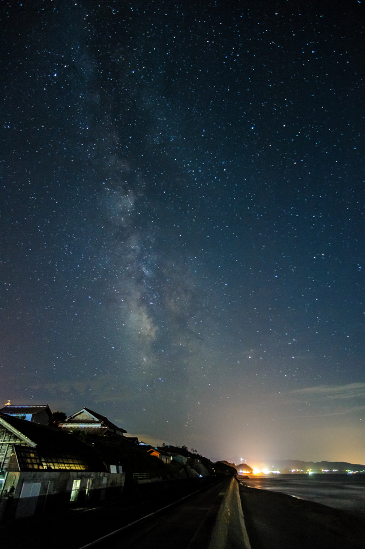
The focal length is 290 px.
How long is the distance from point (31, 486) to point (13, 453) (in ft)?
7.69

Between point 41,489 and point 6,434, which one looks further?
point 6,434

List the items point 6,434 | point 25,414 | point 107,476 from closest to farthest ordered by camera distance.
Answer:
point 6,434 < point 107,476 < point 25,414

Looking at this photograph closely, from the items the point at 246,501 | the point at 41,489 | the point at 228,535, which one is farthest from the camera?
the point at 246,501

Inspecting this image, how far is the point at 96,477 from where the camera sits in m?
25.9

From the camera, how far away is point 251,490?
6025cm

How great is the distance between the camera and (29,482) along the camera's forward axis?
1795 centimetres

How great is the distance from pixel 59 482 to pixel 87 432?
34.0 meters

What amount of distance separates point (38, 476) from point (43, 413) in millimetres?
36834

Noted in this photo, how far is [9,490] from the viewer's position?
54.7 ft

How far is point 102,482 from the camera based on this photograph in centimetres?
2680

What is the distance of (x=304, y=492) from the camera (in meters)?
71.0

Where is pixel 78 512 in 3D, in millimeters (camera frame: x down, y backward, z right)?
(16066, -19422, -7028)

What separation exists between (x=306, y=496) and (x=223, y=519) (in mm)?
56394

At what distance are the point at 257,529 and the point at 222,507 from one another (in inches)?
123

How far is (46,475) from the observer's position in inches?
767

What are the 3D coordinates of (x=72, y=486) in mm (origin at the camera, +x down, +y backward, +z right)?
(16245, -22078, -8442)

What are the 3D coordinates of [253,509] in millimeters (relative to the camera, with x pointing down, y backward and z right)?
(26367, -32312, 7955)

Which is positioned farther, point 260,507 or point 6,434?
point 260,507

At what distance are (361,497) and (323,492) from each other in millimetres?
13306

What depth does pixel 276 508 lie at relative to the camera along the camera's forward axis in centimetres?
3272

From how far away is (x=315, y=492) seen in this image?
75562 mm

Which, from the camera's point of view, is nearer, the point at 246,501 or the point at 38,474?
the point at 38,474
